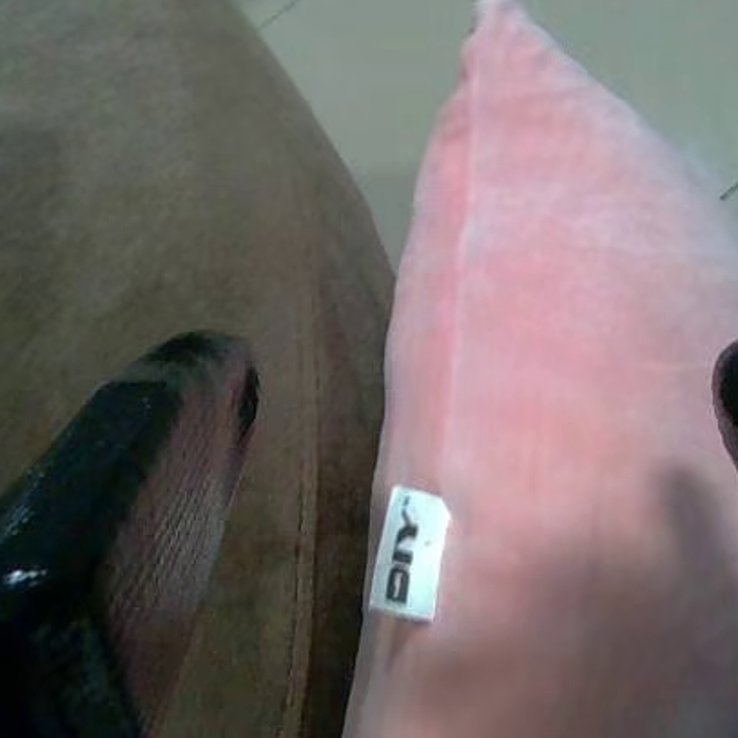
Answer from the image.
Please tell me how long the small white label is. (in centimetres) Reply in plain English. Answer: Maybe 2.7 centimetres.
